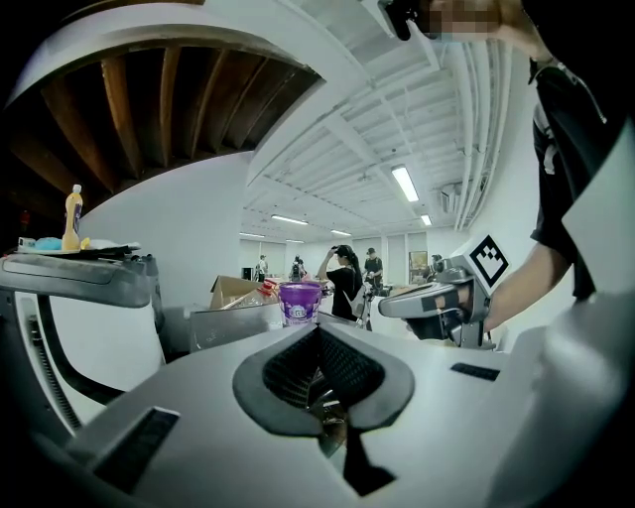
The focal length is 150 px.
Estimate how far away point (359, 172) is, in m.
2.255
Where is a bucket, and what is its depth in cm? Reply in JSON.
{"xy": [300, 301], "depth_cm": 49.5}
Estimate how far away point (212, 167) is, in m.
1.332
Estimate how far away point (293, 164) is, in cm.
220.3
